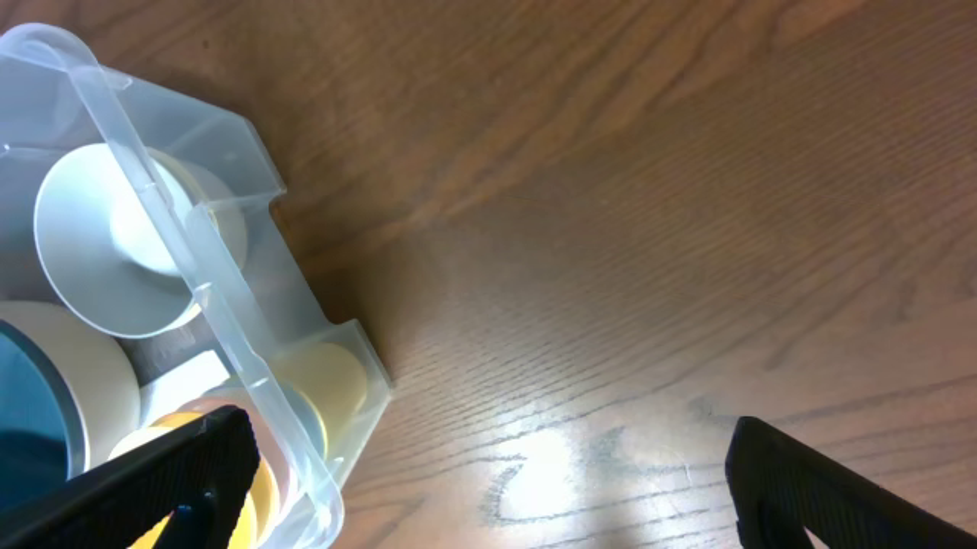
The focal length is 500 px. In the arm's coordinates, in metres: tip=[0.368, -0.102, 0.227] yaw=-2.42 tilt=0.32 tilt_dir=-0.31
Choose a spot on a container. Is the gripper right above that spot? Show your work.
Container: at (86, 92)
Going straight down, the gripper lands at: (545, 269)
Gap right in the image ≈ -0.194 m
Gap up in the image ≈ 0.091 m
Image right, in the arm's axes = (cos(yaw), sin(yaw)) = (cos(-2.42), sin(-2.42)) = (-0.751, -0.661)
Image up, in the arm's axes = (-sin(yaw), cos(yaw)) = (0.661, -0.751)
Move = gap right * image right + gap up * image up = -0.194 * (-0.751, -0.661) + 0.091 * (0.661, -0.751) = (0.206, 0.060) m
Goal = tip + move = (0.368, -0.102) + (0.206, 0.060) = (0.574, -0.042) m
Length of the move = sqrt(0.206^2 + 0.060^2) = 0.215 m
Lined up (within 0.02 m)? 0.215 >= 0.02, so no
